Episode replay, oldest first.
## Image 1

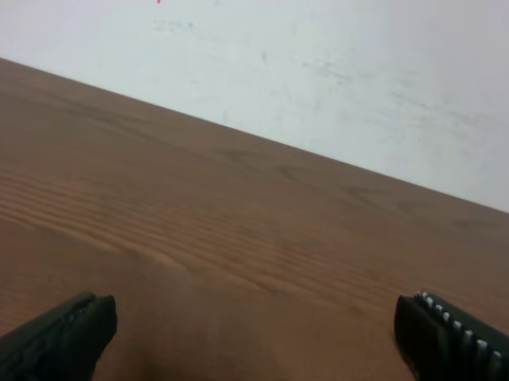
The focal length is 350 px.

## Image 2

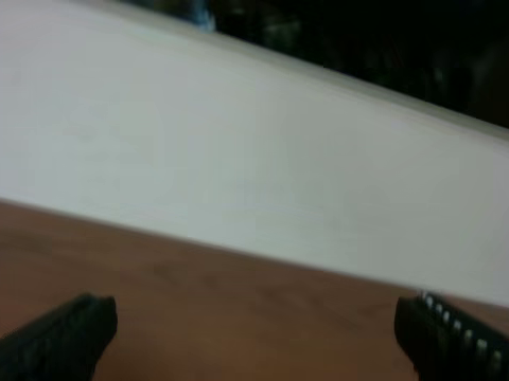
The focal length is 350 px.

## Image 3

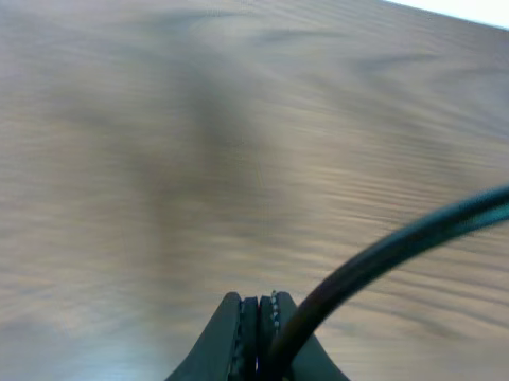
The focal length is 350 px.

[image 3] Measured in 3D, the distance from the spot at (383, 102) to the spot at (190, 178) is 206 mm.
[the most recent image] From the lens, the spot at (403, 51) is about 369 mm away.
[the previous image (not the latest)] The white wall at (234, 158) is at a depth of 624 mm.
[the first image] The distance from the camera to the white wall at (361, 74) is 558 mm.
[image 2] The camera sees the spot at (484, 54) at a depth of 602 mm.
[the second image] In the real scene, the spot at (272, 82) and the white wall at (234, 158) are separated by 149 mm, point to point.
